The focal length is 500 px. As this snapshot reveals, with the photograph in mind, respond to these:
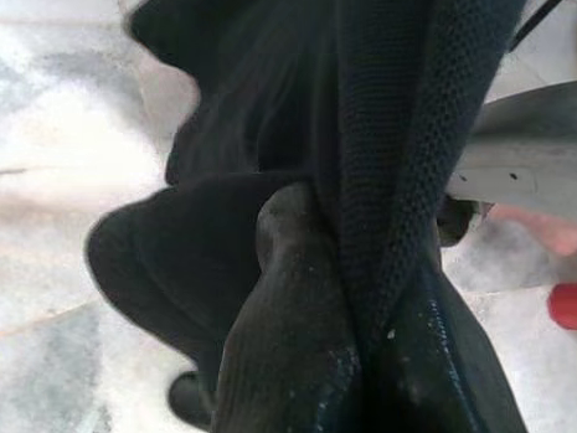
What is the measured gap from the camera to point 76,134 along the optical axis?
663mm

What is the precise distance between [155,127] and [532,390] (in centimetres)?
74.7

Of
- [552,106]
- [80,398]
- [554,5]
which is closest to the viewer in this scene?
[552,106]

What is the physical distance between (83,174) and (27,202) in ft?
0.247

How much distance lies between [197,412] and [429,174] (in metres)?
0.631

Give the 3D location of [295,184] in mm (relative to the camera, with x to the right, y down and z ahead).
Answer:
(1, -6, 91)

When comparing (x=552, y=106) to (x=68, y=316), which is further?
(x=68, y=316)

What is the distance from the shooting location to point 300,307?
0.192ft

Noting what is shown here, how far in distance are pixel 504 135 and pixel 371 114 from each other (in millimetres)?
289

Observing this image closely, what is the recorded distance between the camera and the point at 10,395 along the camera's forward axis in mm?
595

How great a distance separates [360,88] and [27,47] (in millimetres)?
729

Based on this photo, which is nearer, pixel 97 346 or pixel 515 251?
pixel 97 346

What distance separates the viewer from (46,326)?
616 mm

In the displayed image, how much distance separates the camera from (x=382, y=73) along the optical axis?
0.063m

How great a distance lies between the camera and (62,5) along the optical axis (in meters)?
0.685

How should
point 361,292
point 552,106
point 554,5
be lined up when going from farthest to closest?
point 554,5 → point 552,106 → point 361,292

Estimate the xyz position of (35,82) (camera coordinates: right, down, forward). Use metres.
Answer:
(-0.337, -0.179, 0.658)

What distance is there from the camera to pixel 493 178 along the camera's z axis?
1.105 ft

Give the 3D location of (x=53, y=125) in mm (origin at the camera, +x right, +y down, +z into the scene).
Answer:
(-310, -120, 657)

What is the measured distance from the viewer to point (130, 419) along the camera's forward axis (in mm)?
624

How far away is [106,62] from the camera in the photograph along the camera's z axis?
689 mm

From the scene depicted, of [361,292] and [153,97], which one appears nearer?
[361,292]

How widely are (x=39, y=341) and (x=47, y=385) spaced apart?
52 millimetres
